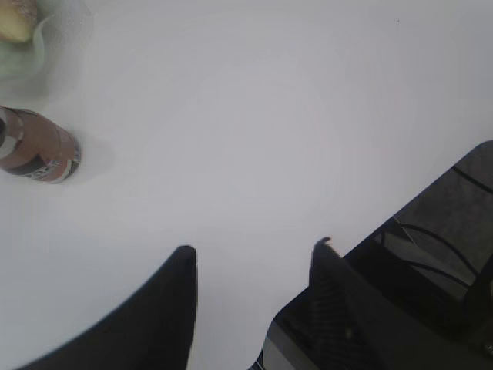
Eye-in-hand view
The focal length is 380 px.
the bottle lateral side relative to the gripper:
Left
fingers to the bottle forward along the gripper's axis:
20.7 cm
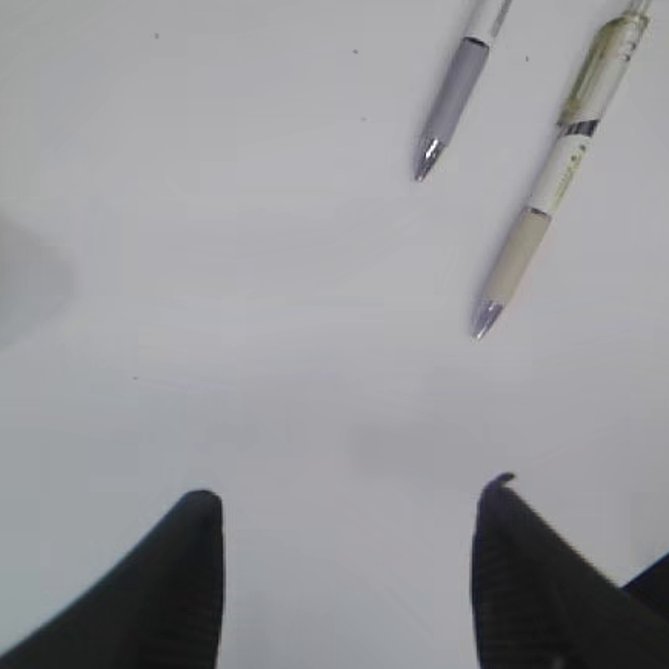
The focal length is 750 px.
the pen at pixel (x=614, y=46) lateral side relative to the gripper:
Right
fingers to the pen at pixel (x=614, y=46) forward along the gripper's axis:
21.4 cm
